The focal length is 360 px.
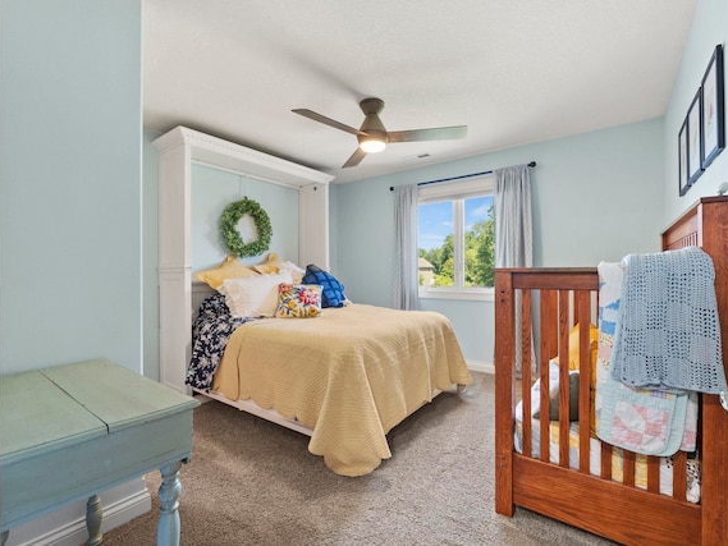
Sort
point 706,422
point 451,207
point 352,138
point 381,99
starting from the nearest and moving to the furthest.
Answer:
point 706,422 < point 381,99 < point 352,138 < point 451,207

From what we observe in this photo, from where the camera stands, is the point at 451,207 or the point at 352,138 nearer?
the point at 352,138

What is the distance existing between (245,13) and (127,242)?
1.27 meters

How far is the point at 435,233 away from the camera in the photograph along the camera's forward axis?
437 cm

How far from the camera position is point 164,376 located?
318 centimetres

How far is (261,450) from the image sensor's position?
220 centimetres

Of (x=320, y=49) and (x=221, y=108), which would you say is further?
(x=221, y=108)

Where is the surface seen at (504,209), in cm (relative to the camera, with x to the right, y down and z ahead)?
(146, -66, 363)

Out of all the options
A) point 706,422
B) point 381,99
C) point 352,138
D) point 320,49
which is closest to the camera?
point 706,422

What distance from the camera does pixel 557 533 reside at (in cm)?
144

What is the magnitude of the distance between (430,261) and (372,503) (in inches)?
122

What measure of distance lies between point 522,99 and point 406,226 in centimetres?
199

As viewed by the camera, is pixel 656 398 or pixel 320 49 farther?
pixel 320 49

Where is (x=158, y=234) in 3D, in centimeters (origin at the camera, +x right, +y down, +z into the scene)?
(-186, -35, 328)

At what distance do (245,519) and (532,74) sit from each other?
3.01m

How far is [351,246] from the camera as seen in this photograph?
5078 millimetres

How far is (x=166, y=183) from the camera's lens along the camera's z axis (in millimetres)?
3223

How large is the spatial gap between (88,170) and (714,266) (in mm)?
2329

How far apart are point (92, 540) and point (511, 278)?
1.96m

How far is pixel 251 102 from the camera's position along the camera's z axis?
2763 mm

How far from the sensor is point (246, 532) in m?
1.51

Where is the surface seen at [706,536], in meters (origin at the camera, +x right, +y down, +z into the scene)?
(1.15, 0.89, 1.16)

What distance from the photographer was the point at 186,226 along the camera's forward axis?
3039 millimetres
